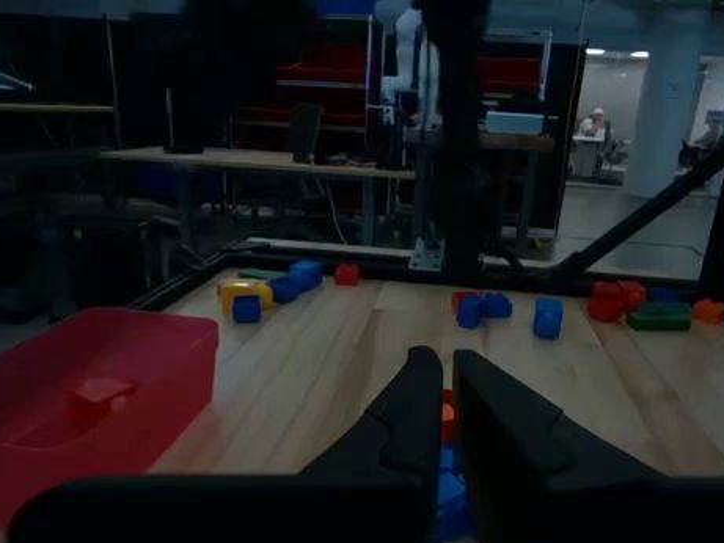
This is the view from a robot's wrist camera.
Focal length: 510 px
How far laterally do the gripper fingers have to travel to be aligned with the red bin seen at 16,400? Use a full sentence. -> Compared with the fingertips, the red bin seen at 16,400 sits off to the side by 303 mm to the left.
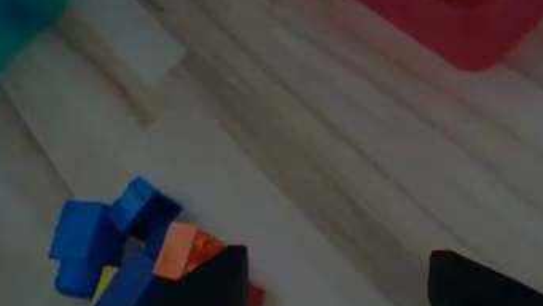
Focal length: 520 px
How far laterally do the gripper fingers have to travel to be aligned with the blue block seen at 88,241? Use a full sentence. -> Compared with the fingertips, the blue block seen at 88,241 sits off to the side by 138 mm to the left.
